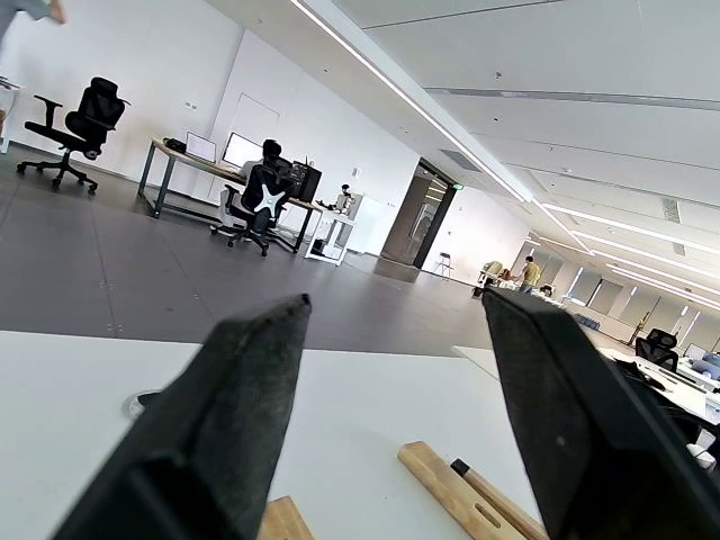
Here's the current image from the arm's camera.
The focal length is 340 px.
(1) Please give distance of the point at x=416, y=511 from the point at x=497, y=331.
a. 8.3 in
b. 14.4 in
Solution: b. 14.4 in
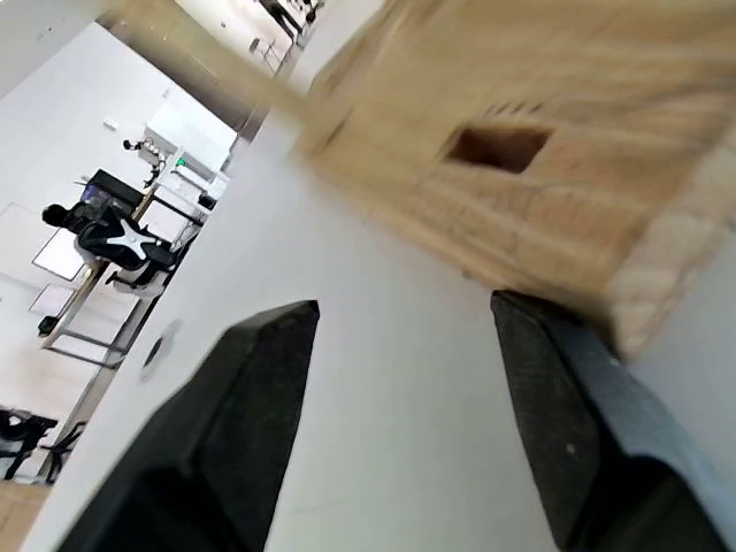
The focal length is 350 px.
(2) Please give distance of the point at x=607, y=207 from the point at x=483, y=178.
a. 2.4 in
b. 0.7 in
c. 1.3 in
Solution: c. 1.3 in
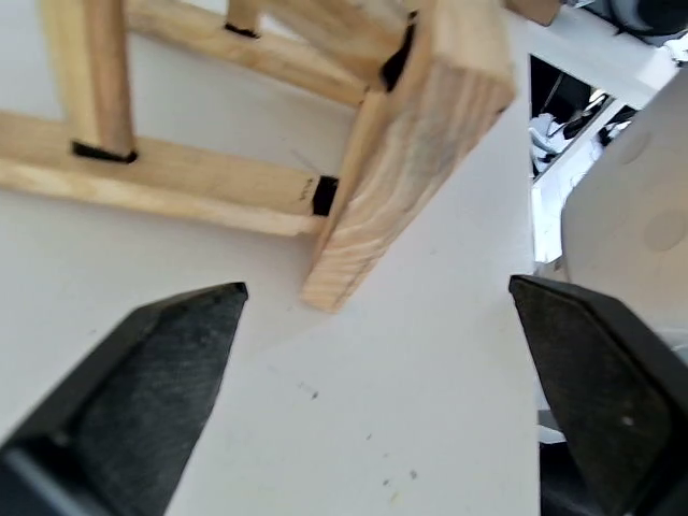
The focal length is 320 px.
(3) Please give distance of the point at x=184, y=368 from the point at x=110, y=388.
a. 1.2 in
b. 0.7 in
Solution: b. 0.7 in
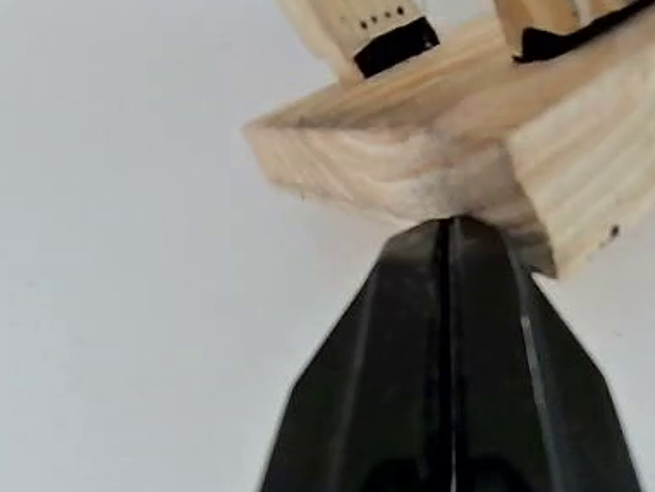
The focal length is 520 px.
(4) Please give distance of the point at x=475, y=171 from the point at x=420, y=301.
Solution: 1.0 in
